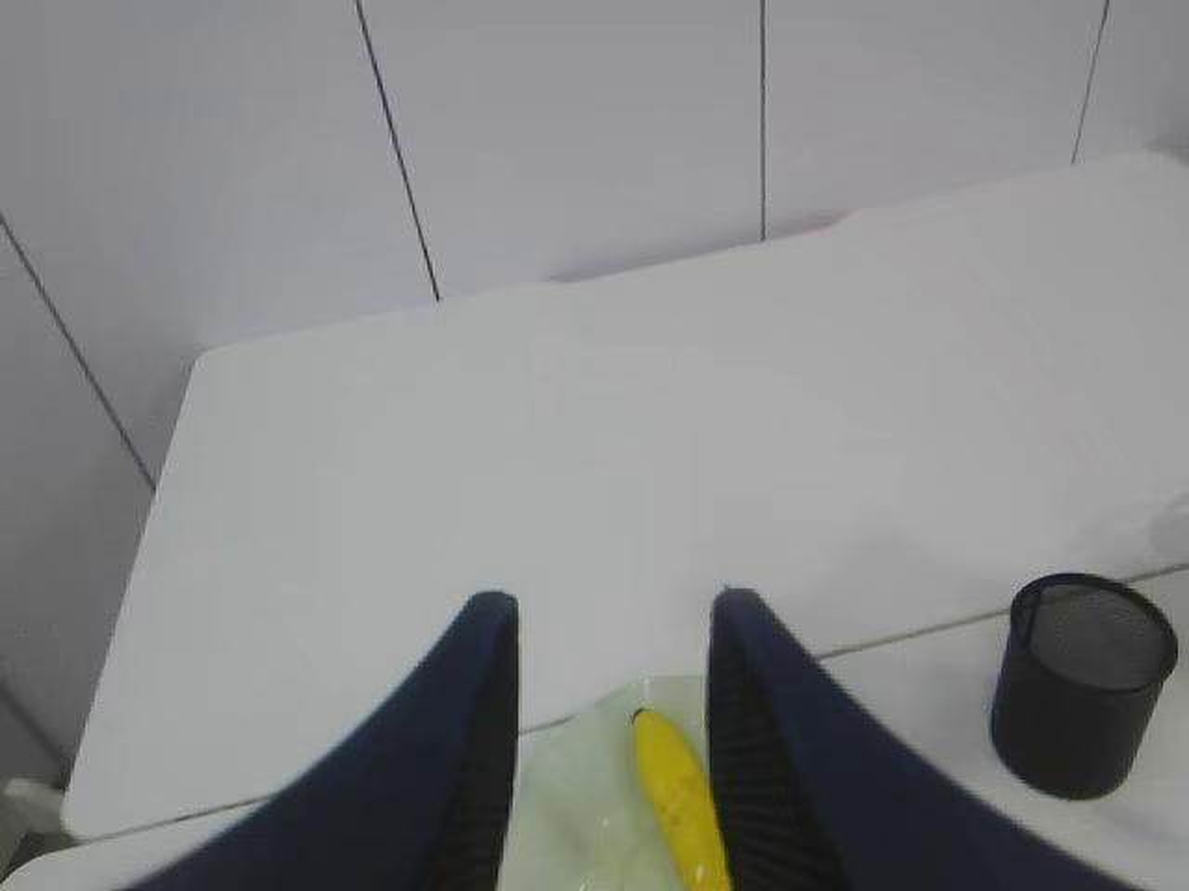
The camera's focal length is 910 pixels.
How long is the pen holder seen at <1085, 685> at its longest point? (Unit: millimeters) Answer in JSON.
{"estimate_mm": 127}

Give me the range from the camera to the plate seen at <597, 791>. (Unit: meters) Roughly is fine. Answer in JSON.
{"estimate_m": 0.54}

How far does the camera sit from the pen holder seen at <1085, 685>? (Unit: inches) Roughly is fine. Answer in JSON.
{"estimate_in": 19}

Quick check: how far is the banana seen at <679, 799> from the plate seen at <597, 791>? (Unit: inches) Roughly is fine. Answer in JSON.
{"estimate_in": 2}

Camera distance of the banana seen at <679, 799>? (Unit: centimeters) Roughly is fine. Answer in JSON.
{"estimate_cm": 52}

